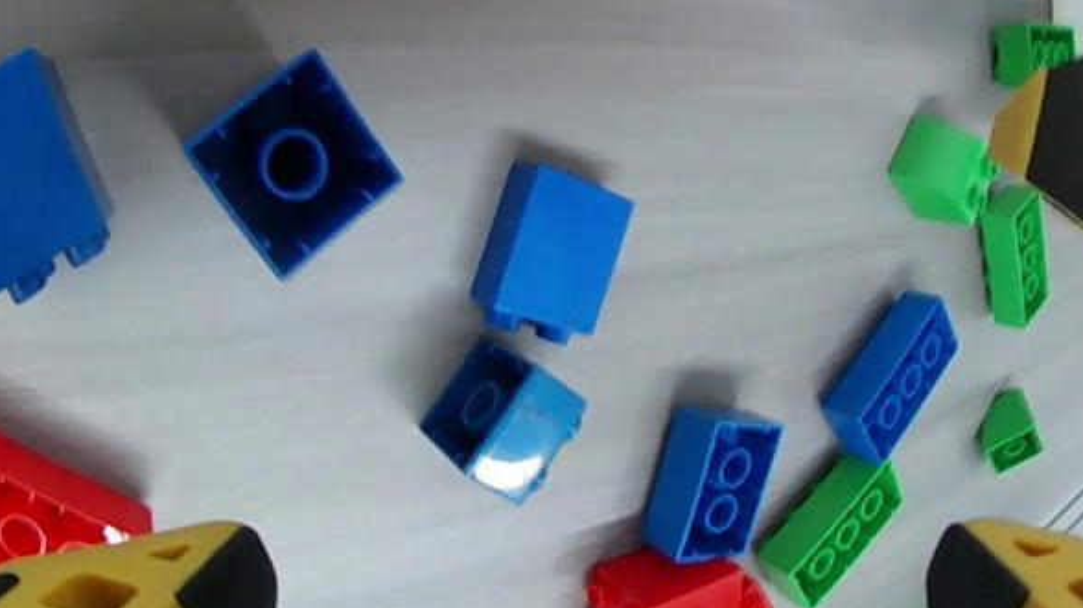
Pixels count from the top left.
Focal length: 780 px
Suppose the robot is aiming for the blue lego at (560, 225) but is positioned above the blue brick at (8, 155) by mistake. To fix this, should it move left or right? right
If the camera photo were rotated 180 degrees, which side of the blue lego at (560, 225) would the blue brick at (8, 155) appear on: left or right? right
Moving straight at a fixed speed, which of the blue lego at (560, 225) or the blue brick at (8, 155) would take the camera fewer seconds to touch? the blue brick
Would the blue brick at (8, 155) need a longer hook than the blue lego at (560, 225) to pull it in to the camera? no
